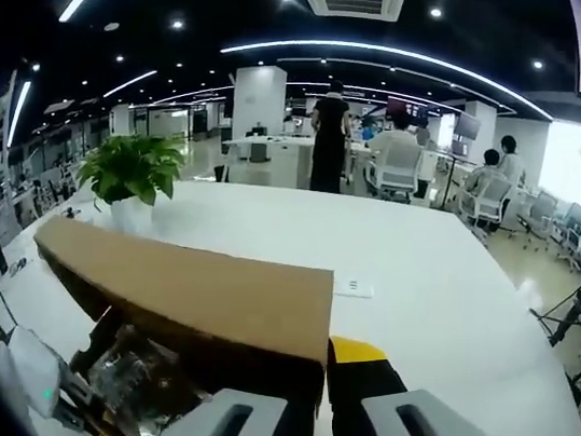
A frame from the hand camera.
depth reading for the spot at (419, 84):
15.1 feet
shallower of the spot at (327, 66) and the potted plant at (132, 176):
the potted plant at (132, 176)
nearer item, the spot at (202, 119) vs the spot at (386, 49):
the spot at (386, 49)
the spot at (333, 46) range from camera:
11.5 feet
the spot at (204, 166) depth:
15.0 feet
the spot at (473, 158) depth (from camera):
13.7 feet
